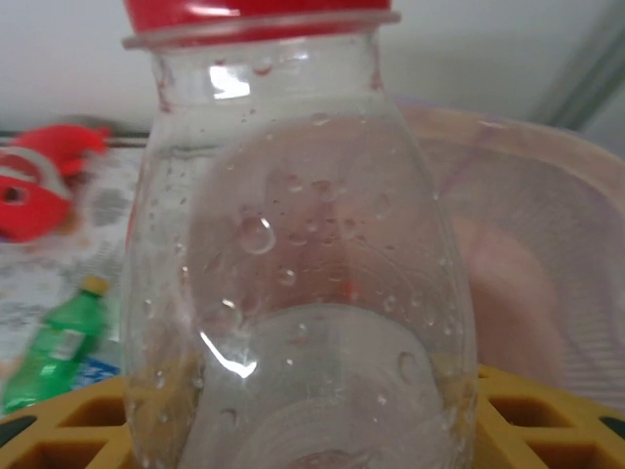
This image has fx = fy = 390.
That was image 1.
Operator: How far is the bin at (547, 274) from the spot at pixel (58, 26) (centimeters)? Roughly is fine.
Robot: 57 centimetres
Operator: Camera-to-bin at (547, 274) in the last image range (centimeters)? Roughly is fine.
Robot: 28 centimetres
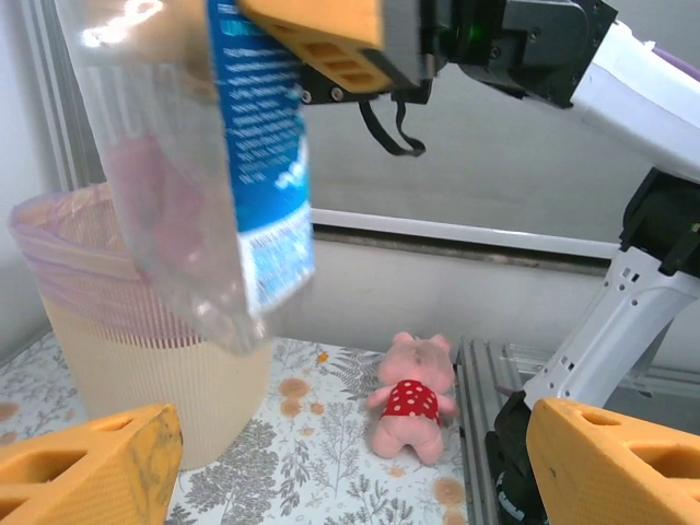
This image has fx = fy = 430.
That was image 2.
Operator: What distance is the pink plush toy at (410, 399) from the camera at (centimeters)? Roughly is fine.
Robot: 57 centimetres
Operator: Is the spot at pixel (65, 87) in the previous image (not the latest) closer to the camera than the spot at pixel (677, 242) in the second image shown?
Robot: no
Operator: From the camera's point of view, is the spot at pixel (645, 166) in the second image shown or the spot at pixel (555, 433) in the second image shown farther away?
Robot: the spot at pixel (645, 166) in the second image shown
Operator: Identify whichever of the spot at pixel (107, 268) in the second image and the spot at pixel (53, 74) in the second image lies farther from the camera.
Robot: the spot at pixel (53, 74) in the second image
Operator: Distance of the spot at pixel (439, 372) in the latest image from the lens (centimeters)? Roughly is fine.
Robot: 63 centimetres
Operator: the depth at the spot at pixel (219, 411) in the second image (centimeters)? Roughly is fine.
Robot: 51 centimetres
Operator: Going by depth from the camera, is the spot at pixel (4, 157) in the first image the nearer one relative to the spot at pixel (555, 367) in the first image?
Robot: no
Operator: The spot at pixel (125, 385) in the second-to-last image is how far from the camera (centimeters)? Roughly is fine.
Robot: 7 centimetres
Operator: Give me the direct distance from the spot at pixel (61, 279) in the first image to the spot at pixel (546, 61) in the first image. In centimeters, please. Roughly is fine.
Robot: 68 centimetres
